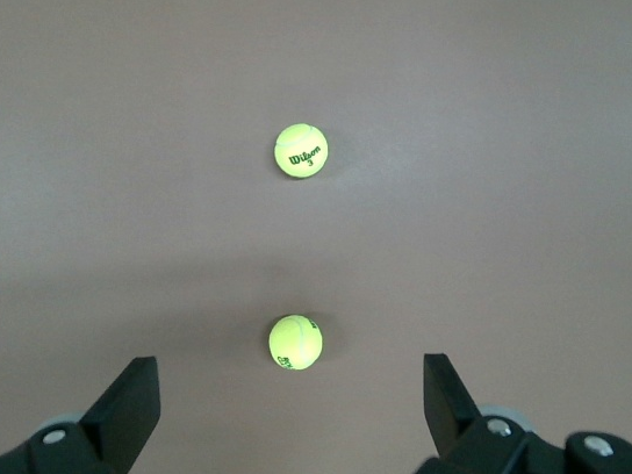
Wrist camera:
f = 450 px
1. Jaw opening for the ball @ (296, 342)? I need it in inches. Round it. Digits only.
3
